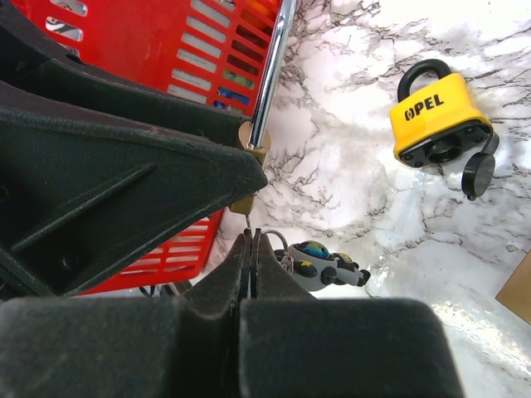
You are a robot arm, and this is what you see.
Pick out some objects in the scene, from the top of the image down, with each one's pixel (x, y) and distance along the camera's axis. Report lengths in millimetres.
1. red plastic basket: [211, 52]; 315 mm
2. yellow padlock: [436, 123]; 174 mm

